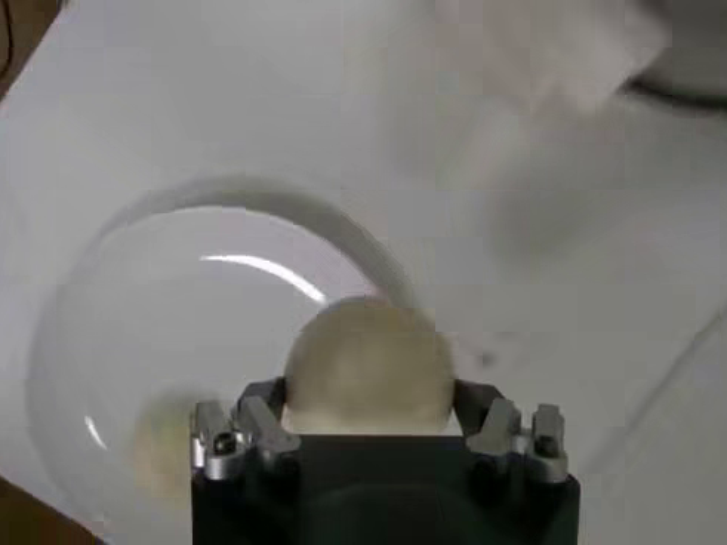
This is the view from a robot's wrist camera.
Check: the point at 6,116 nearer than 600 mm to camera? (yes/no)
Yes

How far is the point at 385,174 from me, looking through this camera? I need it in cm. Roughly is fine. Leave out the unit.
41

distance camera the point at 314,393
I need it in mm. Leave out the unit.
216

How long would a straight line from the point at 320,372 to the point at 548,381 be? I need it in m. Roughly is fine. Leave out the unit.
0.31

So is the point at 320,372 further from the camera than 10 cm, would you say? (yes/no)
Yes

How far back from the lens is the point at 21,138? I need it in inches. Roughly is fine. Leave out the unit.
15

